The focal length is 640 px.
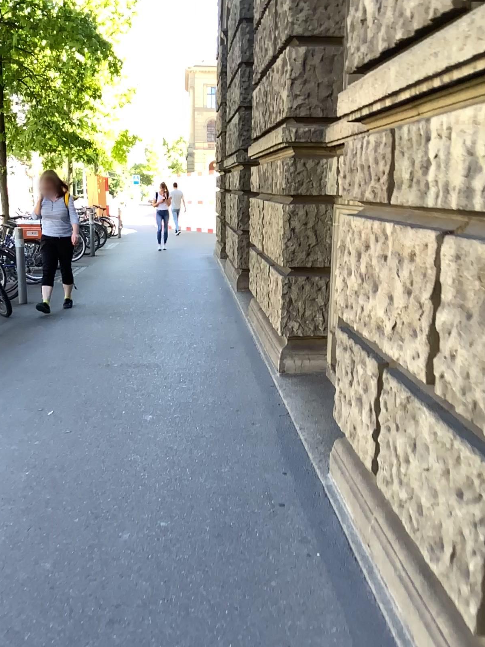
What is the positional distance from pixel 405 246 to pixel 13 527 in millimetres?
1960

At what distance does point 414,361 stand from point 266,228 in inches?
120

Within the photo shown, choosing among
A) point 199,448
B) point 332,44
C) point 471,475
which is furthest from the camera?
point 332,44

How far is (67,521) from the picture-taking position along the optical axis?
9.00 feet

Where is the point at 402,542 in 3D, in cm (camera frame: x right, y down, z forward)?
(52, 72, 212)

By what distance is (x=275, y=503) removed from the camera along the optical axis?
9.53 feet

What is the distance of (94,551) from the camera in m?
2.51

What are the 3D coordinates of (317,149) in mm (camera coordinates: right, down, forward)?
(484, -1118, 4166)

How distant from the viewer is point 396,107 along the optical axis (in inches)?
90.5

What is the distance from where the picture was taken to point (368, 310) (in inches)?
98.3

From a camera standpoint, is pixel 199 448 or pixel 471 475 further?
pixel 199 448

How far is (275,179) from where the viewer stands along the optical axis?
4601 mm

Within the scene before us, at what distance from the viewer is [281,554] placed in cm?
250

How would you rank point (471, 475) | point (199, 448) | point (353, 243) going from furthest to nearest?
point (199, 448) → point (353, 243) → point (471, 475)

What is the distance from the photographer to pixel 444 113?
5.77 feet

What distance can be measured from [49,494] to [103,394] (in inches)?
57.5

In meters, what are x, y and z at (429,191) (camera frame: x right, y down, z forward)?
(0.52, -0.37, 1.82)

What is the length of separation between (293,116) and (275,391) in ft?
6.06

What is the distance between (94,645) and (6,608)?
0.38 meters

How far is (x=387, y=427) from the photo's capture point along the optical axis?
2.26m

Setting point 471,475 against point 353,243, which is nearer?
point 471,475

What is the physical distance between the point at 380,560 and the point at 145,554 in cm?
90
